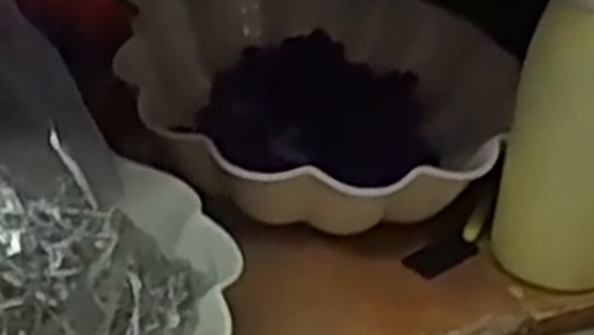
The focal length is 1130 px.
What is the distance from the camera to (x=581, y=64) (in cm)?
50.7

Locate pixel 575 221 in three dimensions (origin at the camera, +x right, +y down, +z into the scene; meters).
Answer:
(0.133, 0.026, 0.540)

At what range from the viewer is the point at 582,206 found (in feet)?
1.762

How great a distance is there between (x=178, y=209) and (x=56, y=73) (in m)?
0.097

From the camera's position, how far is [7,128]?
0.418m

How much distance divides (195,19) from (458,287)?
22.7 cm

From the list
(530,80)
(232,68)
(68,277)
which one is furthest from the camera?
(232,68)

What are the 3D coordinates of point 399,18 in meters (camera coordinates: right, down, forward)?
(0.061, -0.089, 0.685)

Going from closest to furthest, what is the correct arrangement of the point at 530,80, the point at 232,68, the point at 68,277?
the point at 68,277 → the point at 530,80 → the point at 232,68

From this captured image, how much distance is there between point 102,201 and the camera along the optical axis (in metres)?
0.421

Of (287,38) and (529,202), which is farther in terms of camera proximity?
(287,38)

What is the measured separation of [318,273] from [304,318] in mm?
34

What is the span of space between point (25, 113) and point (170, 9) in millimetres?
240

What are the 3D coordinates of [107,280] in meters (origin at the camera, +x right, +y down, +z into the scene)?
(-0.069, 0.041, 0.411)

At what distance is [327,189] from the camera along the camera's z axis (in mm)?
529

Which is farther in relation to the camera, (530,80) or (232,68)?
(232,68)

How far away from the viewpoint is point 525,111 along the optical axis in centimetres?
53.6

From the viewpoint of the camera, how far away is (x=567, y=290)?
55.1 cm

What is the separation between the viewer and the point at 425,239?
0.584m

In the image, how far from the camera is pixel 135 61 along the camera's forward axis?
0.611 meters

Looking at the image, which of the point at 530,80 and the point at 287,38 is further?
the point at 287,38

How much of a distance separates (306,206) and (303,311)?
50mm

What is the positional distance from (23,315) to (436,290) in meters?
0.227
